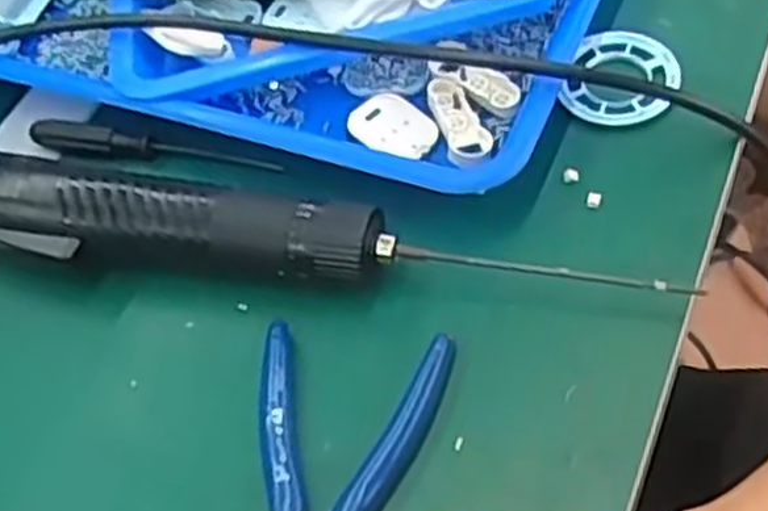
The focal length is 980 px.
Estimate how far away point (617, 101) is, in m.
0.457
